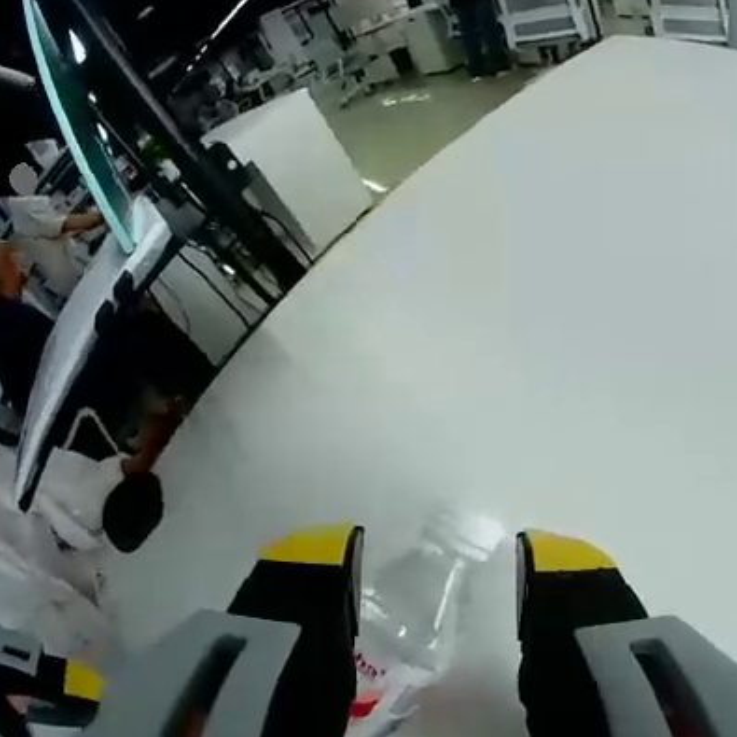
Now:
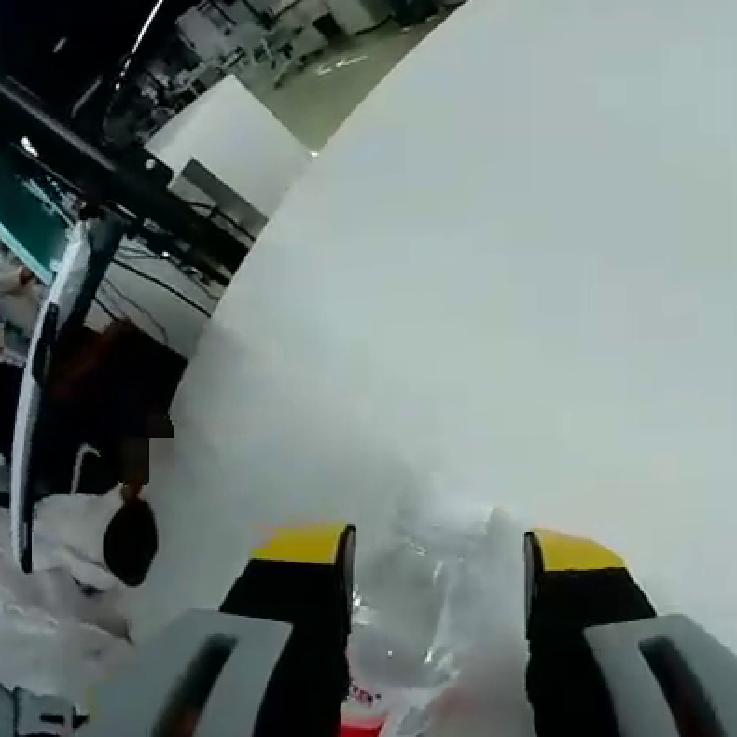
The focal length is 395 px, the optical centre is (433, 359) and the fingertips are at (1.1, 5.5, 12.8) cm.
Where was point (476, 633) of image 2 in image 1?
[466, 632]
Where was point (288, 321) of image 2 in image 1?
[336, 343]
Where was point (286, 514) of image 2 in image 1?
[302, 514]
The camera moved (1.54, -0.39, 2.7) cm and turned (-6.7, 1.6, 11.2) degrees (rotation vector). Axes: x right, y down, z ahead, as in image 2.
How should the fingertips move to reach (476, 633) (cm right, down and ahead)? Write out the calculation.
Match in image 1: (466, 632)
Lens distortion: too large to triangulate
Depth ~ 13.4 cm
Right of the camera ~ 1.8 cm
Down from the camera ~ 11.4 cm
From the fingertips = (right, down, depth) - fingertips = (1.8, 11.4, 13.4) - (1.1, 5.5, 12.8) = (0.7, 5.9, 0.6) cm
Between the fingers? no
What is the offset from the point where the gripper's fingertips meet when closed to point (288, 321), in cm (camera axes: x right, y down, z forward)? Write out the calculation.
Match in image 1: (336, 343)
Lens distortion: too large to triangulate
Depth ~ 25.7 cm
Right of the camera ~ -10.0 cm
Down from the camera ~ -2.6 cm
From the fingertips = (right, down, depth) - fingertips = (-10.0, -2.6, 25.7) - (1.1, 5.5, 12.8) = (-11.1, -8.1, 12.9) cm
Between the fingers? no
